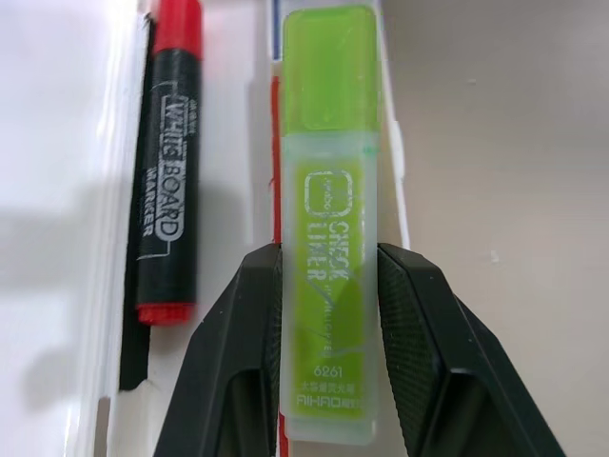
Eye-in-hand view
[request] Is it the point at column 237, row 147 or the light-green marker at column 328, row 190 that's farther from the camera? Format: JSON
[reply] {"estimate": "point at column 237, row 147"}
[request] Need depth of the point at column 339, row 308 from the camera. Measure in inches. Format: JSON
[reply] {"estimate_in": 3.6}
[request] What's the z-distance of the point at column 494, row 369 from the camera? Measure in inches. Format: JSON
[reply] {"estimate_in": 2.4}
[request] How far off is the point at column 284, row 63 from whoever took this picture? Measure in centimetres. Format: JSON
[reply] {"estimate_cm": 10.5}
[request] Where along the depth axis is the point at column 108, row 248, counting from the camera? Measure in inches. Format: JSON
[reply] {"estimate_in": 4.7}
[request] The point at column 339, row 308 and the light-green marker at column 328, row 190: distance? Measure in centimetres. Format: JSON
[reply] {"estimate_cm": 2.9}
